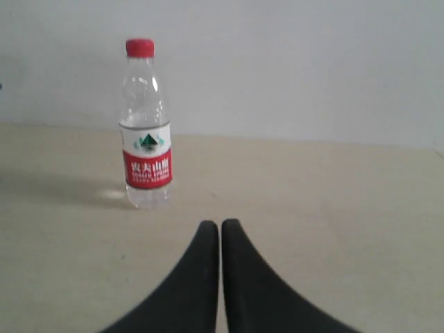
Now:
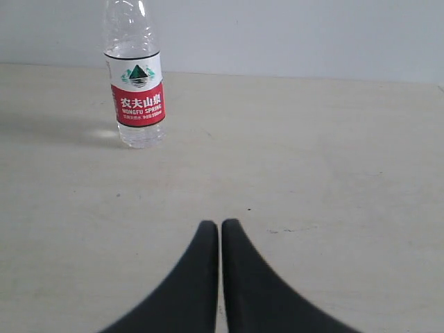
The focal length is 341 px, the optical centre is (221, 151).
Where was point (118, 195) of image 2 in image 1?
[123, 257]
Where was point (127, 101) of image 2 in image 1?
[137, 165]
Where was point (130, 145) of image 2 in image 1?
[137, 206]
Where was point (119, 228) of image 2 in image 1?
[123, 292]
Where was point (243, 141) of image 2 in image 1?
[246, 204]
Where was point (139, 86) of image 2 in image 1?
[150, 152]
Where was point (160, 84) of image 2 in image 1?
[169, 150]
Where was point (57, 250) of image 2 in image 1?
[61, 314]
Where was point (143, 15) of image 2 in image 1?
[156, 91]
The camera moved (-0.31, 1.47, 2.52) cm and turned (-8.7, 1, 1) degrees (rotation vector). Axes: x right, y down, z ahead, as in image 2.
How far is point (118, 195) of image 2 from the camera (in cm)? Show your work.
Same point in image 1: (123, 257)
Lens distortion: small
With the camera's turn undone = (123, 257) rotated by (8.7, -1, -1) degrees = (121, 204)
Disparity in y = 204 - 195 = 9 px, too small to triangulate
Depth ≈ 38.2 cm
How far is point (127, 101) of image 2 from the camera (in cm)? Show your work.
Same point in image 1: (137, 165)
Lens distortion: small
With the camera's turn undone = (137, 165) rotated by (8.7, -1, -1) degrees = (130, 115)
Disparity in y = 115 - 101 = 14 px
Pixels from centre = 115 - 151 = -36 px
Depth = (focal length · move down - pixels from centre · move ahead) / disparity = (341 · 1.47 - (-36) · 2.52) / 14 = (501.27 - (-90.72)) / 14 = 591.99 / 14 = 42.3 cm
